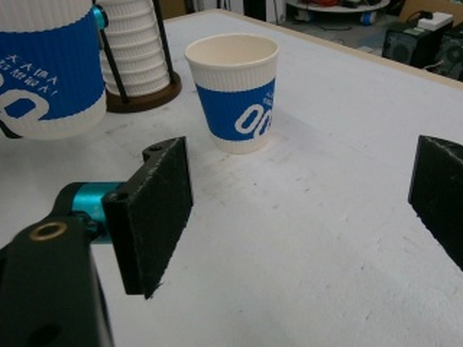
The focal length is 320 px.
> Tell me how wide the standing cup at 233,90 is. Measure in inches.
Probably around 2.6 in.
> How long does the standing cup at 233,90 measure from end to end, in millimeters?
It's 109 mm long.
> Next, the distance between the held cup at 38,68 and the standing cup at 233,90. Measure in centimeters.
It's about 13.2 cm.
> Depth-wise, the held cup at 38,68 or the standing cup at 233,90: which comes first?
The held cup is in front.
